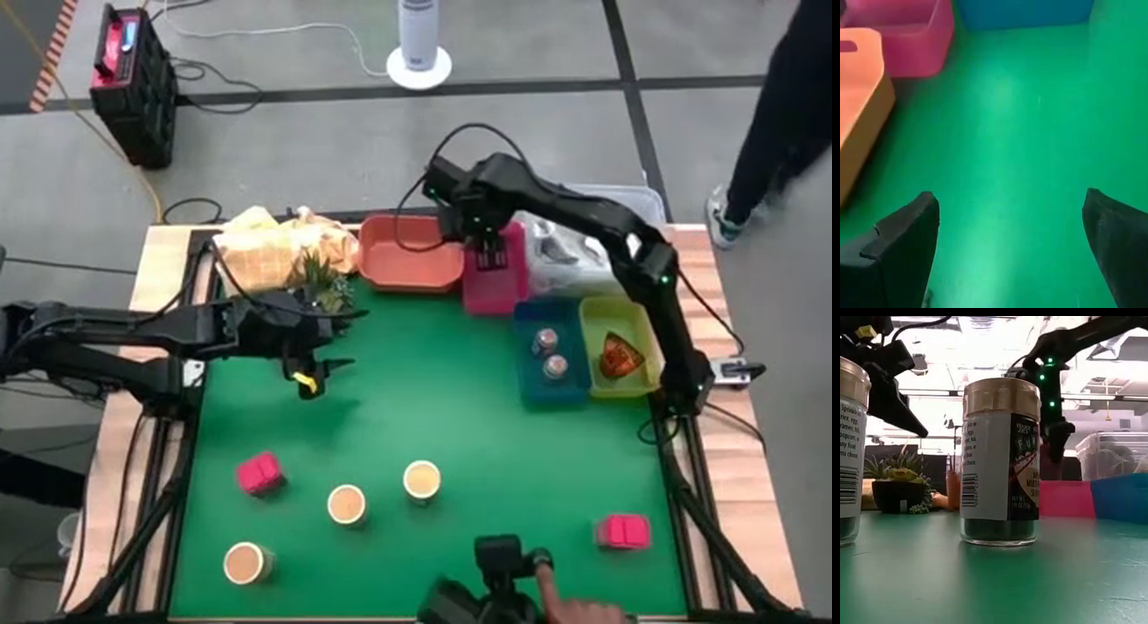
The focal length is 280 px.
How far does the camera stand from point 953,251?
9.06 inches

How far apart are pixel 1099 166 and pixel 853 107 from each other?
0.946 feet

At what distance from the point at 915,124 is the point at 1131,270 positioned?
275mm

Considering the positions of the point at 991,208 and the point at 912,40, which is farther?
the point at 912,40

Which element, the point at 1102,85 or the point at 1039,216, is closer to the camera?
the point at 1039,216

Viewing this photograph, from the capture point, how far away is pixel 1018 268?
21.7cm

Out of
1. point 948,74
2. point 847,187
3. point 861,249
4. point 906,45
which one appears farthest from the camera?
point 948,74

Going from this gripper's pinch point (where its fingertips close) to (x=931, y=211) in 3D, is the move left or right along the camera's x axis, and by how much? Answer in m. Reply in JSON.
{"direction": "left", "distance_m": 0.027}

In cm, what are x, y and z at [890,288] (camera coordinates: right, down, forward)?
(-2.4, 3.1, 6.2)

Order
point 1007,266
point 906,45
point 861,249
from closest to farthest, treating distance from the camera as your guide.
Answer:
point 861,249
point 1007,266
point 906,45

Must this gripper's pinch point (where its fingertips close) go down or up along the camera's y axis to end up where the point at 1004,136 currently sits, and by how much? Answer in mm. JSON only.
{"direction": "up", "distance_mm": 38}

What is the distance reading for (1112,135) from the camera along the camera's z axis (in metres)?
0.272

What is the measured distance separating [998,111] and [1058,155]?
84 millimetres

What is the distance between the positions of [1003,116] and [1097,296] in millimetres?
187

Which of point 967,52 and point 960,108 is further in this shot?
point 967,52

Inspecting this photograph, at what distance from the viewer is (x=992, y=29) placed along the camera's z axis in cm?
38.5

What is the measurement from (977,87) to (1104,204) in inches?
10.39

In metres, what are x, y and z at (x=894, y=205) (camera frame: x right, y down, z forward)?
(-0.095, 0.049, 0.260)

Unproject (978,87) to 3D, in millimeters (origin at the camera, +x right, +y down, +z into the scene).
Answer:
(-18, -79, 330)

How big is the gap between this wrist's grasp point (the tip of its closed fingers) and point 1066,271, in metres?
0.133

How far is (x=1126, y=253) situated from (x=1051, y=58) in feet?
0.985

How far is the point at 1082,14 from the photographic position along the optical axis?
1.189ft

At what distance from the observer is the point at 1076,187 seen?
9.74 inches

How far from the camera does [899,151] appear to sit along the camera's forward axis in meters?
0.294

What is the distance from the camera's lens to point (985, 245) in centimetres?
23.0

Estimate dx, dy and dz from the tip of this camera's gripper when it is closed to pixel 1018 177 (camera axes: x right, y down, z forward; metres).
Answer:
(0.016, 0.002, 0.151)

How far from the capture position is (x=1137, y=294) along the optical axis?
0.074 meters
